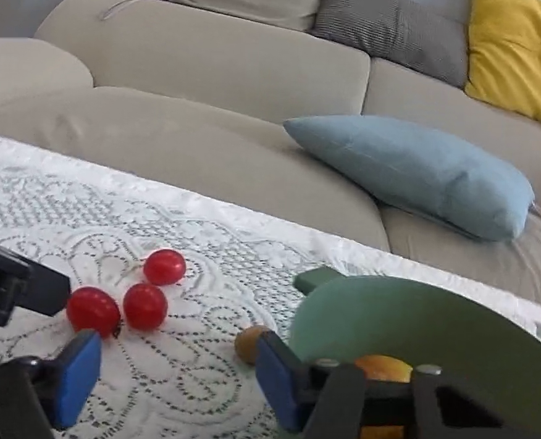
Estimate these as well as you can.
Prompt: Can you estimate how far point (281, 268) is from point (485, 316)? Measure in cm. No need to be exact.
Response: My estimate is 21 cm.

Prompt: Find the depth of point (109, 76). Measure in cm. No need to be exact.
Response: Somewhere near 123 cm.

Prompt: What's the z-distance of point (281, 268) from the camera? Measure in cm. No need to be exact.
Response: That's 44 cm.

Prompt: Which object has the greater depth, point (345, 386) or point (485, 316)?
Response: That would be point (485, 316).

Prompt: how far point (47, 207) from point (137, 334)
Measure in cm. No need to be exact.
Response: Close to 20 cm.

